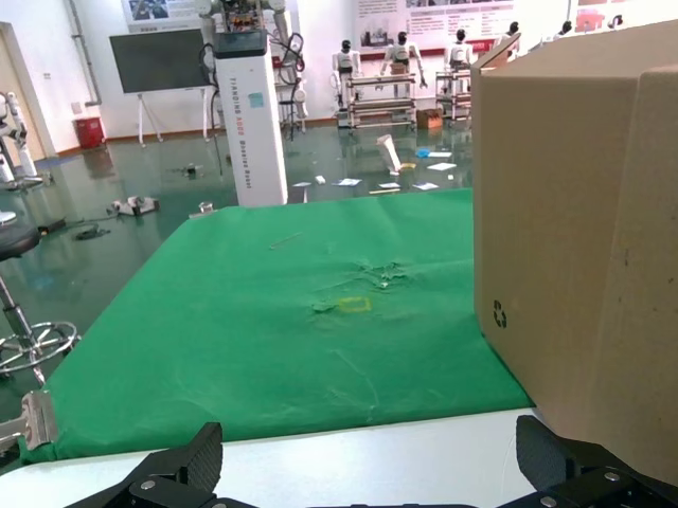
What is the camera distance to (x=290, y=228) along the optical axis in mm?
714

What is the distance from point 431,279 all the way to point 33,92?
5589 mm

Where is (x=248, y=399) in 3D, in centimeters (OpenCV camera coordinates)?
(-7.2, 12.0, 33.8)

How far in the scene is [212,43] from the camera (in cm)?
215.9

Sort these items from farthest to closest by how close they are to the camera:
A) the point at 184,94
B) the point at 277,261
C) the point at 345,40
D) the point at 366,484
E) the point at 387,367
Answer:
the point at 184,94
the point at 345,40
the point at 277,261
the point at 387,367
the point at 366,484

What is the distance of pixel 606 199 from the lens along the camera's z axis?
0.20 m

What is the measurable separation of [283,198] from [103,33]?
4106 mm

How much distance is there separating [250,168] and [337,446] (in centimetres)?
212.3

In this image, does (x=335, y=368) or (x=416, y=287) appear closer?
(x=335, y=368)

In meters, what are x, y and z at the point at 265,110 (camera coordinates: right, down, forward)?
(-0.373, -0.743, 2.176)

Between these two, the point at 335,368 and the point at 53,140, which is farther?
the point at 53,140

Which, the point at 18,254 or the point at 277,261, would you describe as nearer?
the point at 277,261

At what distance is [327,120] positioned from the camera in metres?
5.03

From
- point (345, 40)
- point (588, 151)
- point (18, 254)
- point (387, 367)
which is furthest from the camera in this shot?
point (345, 40)

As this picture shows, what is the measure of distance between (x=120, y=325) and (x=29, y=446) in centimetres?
16.1

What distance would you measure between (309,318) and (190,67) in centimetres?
537.1

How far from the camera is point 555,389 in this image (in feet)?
0.91

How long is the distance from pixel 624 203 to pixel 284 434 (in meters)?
0.26

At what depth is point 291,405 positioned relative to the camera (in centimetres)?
32.9

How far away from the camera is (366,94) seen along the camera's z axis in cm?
490.7

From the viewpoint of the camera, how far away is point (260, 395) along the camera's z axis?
34.2 cm

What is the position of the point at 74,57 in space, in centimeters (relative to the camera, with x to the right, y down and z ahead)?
(-311.8, -231.7, 489.4)

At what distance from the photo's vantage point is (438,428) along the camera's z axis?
1.007ft
